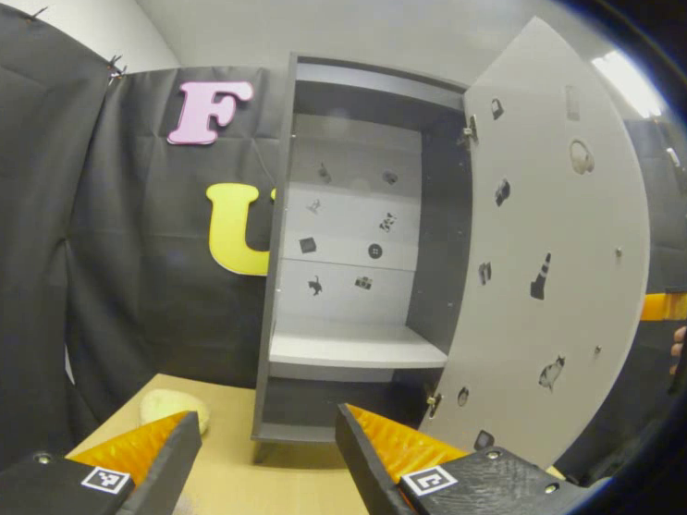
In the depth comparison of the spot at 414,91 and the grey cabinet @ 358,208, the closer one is the spot at 414,91.
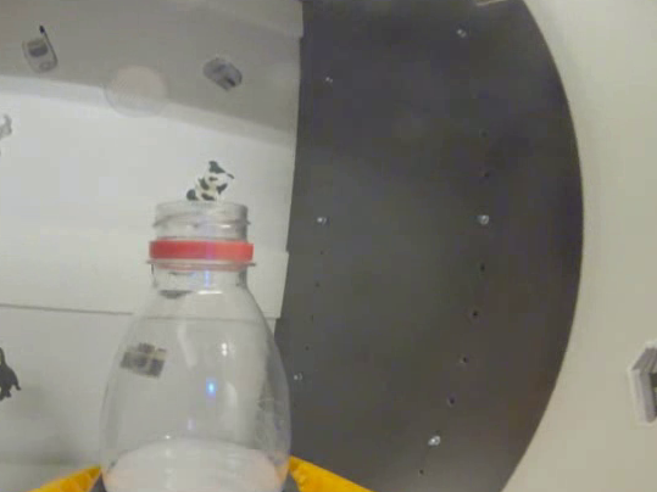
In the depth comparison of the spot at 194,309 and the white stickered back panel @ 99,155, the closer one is the spot at 194,309.
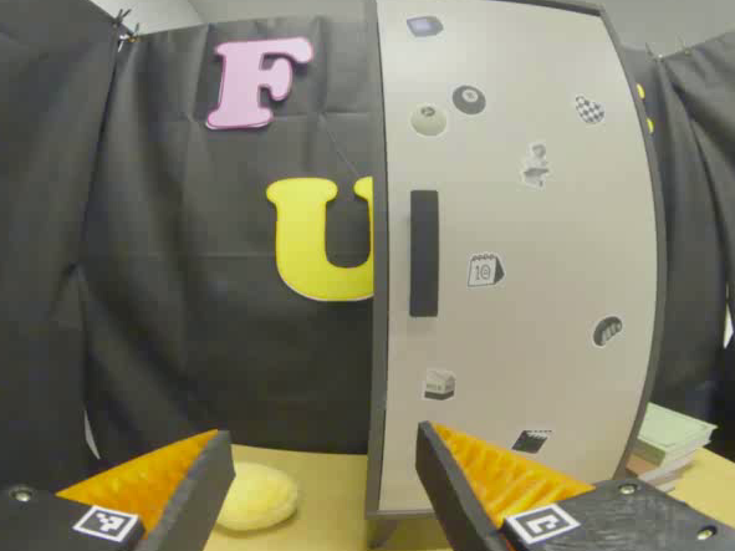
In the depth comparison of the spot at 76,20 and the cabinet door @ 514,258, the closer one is the cabinet door @ 514,258.
